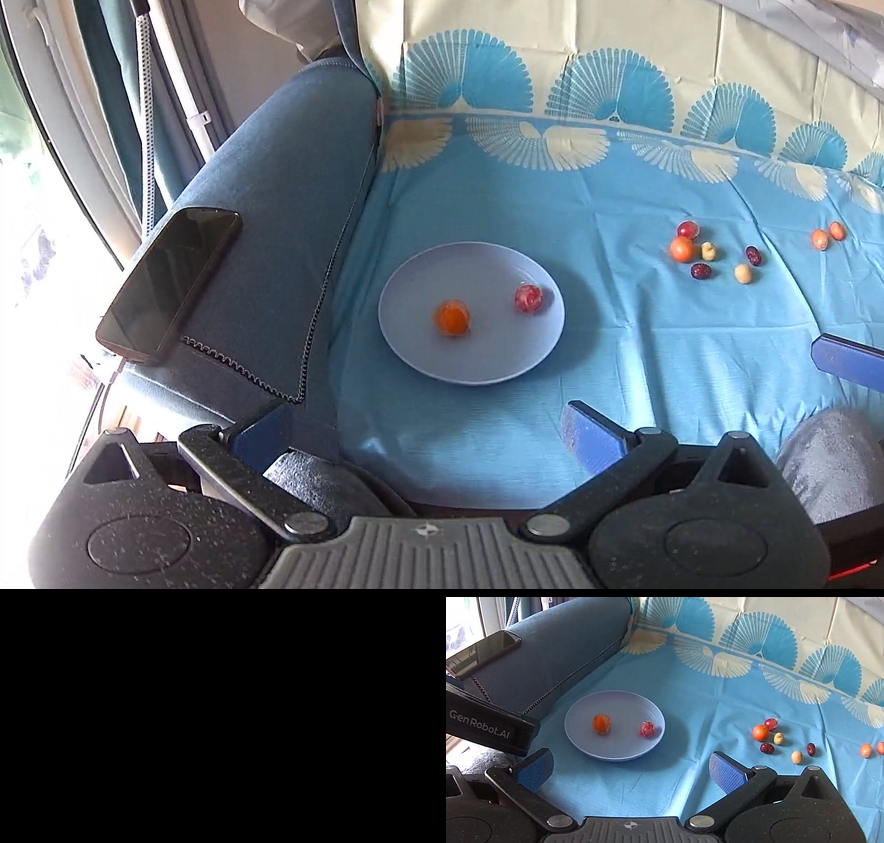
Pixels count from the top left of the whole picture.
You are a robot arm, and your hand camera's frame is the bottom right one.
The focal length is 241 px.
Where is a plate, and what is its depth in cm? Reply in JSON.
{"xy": [615, 753], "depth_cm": 43.0}
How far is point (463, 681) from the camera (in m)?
0.34
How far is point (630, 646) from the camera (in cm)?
79.7
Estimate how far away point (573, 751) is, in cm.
43.0
